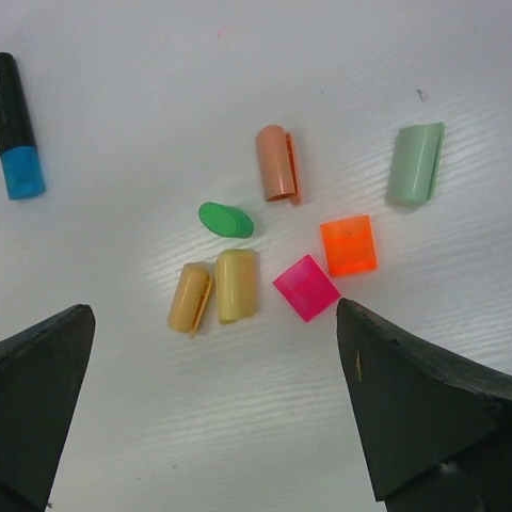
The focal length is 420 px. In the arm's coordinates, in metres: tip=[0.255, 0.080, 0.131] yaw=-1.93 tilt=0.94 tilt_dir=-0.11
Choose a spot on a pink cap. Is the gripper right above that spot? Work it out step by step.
Pink cap: pixel (305, 287)
Spot straight below the gripper: (279, 295)
Error right in the image ≈ 0.017 m
Error up in the image ≈ 0.005 m
Image right, in the arm's axes = (cos(yaw), sin(yaw)) = (cos(-1.93), sin(-1.93)) = (-0.352, -0.936)
Image up, in the arm's axes = (-sin(yaw), cos(yaw)) = (0.936, -0.352)
Move = error right × image right + error up × image up = 0.017 × (-0.352, -0.936) + 0.005 × (0.936, -0.352) = (-0.001, -0.018) m
Goal = tip + move = (0.255, 0.080) + (-0.001, -0.018) = (0.254, 0.062) m
Length of the move = √((-0.001)² + (-0.018)²) = 0.018 m
Lined up (within 0.02 m)? 0.018 < 0.02, so yes
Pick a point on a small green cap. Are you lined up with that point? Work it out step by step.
Small green cap: pixel (227, 221)
Spot straight below the gripper: (279, 295)
Error right in the image ≈ -0.021 m
Error up in the image ≈ 0.041 m
Image right, in the arm's axes = (cos(yaw), sin(yaw)) = (cos(-1.93), sin(-1.93)) = (-0.352, -0.936)
Image up, in the arm's axes = (-sin(yaw), cos(yaw)) = (0.936, -0.352)
Move = error right × image right + error up × image up = -0.021 × (-0.352, -0.936) + 0.041 × (0.936, -0.352) = (0.046, 0.005) m
Goal = tip + move = (0.255, 0.080) + (0.046, 0.005) = (0.301, 0.085) m
Length of the move = √(0.046² + 0.005²) = 0.046 m
Lined up (within 0.02 m)? 0.046 ≥ 0.02, so no
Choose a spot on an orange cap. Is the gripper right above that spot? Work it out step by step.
Orange cap: pixel (274, 144)
Spot straight below the gripper: (279, 295)
Error right in the image ≈ 0.004 m
Error up in the image ≈ 0.084 m
Image right, in the arm's axes = (cos(yaw), sin(yaw)) = (cos(-1.93), sin(-1.93)) = (-0.352, -0.936)
Image up, in the arm's axes = (-sin(yaw), cos(yaw)) = (0.936, -0.352)
Move = error right × image right + error up × image up = 0.004 × (-0.352, -0.936) + 0.084 × (0.936, -0.352) = (0.077, -0.033) m
Goal = tip + move = (0.255, 0.080) + (0.077, -0.033) = (0.332, 0.047) m
Length of the move = √(0.077² + (-0.033)²) = 0.084 m
Lined up (within 0.02 m)? 0.084 ≥ 0.02, so no
